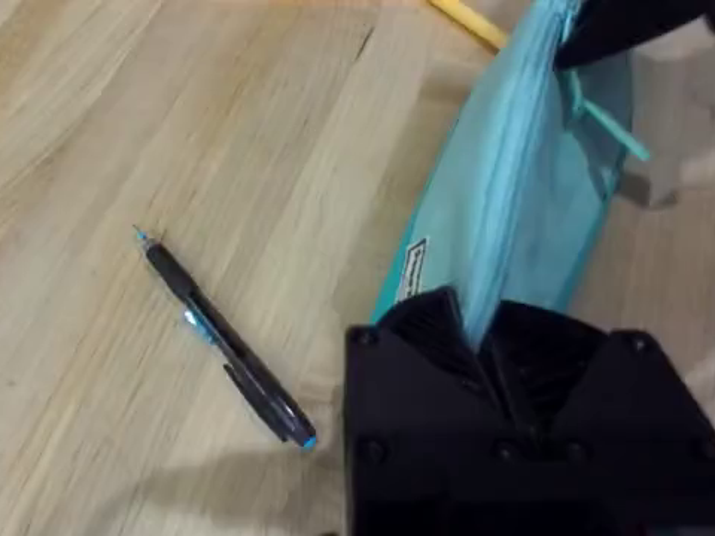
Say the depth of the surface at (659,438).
about 4.2 in
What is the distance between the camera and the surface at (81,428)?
about 9.9 in
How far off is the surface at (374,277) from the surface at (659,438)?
about 7.3 in
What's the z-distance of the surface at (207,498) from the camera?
about 9.4 in
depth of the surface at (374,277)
about 11.2 in
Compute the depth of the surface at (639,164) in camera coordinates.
about 12.4 in
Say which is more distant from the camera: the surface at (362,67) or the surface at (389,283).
the surface at (362,67)
